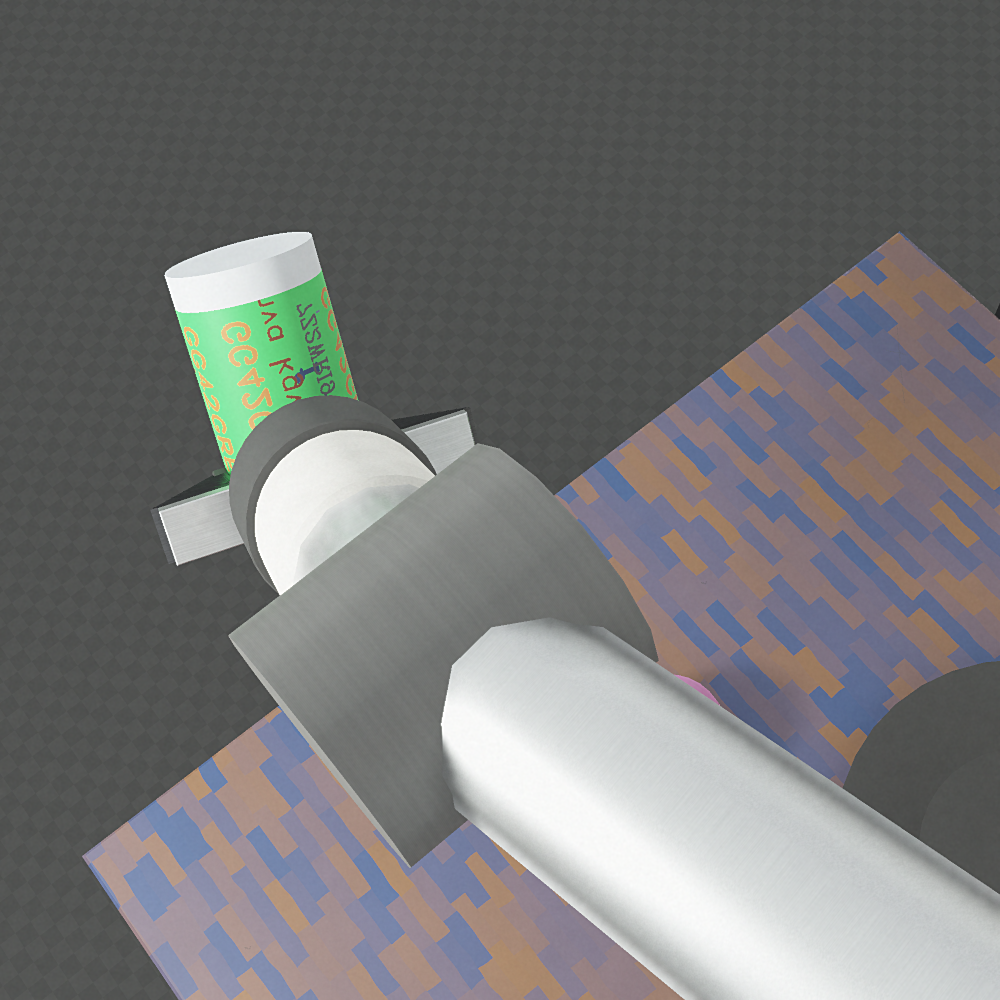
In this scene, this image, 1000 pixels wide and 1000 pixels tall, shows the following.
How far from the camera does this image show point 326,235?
1.84 metres

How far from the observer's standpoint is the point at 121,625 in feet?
5.43

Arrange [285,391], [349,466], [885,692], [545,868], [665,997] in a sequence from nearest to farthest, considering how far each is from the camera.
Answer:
[545,868], [349,466], [285,391], [665,997], [885,692]

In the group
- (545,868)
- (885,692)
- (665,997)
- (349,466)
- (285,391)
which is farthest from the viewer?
(885,692)

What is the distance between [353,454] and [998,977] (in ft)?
0.95

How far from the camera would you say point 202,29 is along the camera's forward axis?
78.15 inches

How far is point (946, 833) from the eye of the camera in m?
0.90

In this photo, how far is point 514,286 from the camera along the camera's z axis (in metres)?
1.79

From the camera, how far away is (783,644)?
3.132 ft

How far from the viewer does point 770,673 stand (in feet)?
3.11

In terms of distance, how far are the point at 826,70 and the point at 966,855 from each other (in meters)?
1.25

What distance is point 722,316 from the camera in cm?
175.9

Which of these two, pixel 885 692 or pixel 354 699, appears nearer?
pixel 354 699

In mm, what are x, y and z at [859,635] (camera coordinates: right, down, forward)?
(223, 84, 954)

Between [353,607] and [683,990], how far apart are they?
0.13 metres

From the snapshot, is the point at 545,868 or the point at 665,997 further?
the point at 665,997

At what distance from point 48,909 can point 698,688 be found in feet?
2.98

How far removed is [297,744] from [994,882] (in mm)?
420

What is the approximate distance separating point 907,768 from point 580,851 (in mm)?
572

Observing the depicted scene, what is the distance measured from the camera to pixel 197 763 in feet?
5.20

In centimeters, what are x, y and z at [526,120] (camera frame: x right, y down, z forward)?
(3.3, -46.7, 189.1)

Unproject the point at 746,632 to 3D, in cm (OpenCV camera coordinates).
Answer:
(15.4, 8.3, 95.9)
